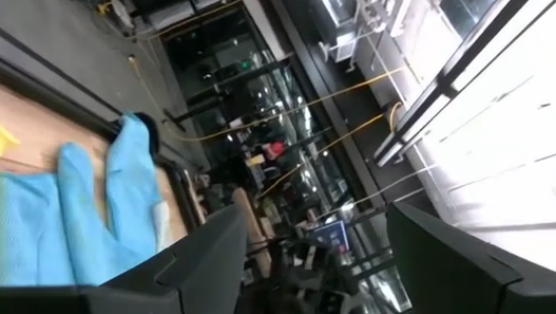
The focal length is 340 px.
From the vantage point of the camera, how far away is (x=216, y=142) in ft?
14.404

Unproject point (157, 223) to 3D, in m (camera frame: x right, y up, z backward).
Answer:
(-0.199, -0.110, -0.568)

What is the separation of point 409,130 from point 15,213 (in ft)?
11.422

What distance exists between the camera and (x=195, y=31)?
479.1cm

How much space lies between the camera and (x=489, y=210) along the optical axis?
3.359 m

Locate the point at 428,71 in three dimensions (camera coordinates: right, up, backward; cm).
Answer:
(150.5, 85.2, -337.4)

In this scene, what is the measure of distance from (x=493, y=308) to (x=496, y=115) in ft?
10.730

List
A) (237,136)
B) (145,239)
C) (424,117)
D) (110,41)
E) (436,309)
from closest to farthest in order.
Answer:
(436,309), (145,239), (424,117), (110,41), (237,136)

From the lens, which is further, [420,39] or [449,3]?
[420,39]

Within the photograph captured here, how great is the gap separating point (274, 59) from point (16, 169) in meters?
4.411

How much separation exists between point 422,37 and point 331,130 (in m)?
1.574

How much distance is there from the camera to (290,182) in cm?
415.5

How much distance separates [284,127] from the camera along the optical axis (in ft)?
14.491

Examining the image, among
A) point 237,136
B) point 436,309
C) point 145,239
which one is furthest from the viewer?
point 237,136

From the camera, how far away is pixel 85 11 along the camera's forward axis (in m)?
3.114

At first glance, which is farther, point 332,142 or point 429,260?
point 332,142

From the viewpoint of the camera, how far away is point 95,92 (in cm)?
258.1

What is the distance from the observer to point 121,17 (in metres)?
3.392

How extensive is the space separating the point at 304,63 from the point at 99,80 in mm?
2591

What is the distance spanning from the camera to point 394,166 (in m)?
4.306

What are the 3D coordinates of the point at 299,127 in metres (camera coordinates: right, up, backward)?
(0.273, 0.381, -4.425)

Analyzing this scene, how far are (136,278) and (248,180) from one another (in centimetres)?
379.2

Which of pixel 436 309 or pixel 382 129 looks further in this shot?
pixel 382 129
